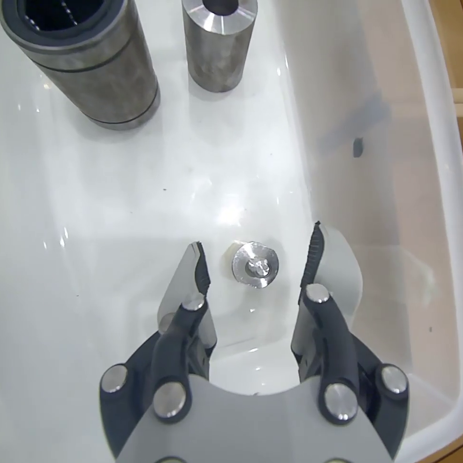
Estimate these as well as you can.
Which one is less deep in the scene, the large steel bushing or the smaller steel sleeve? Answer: the large steel bushing
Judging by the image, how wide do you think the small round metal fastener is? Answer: approx. 25 mm
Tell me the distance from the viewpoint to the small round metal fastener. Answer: approx. 118 mm
